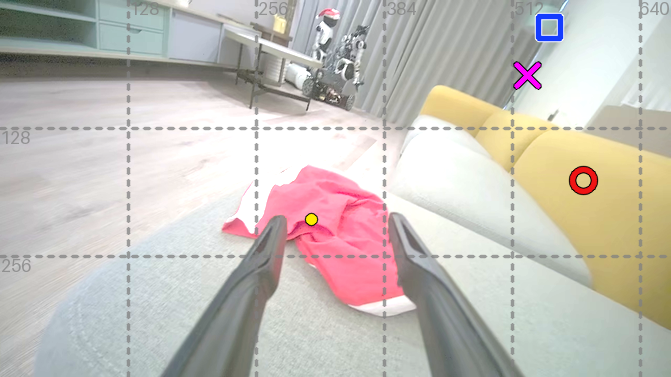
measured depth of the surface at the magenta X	10ft
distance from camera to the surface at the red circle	3ft
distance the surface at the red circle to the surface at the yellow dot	4ft
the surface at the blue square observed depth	8ft
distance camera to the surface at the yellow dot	1ft
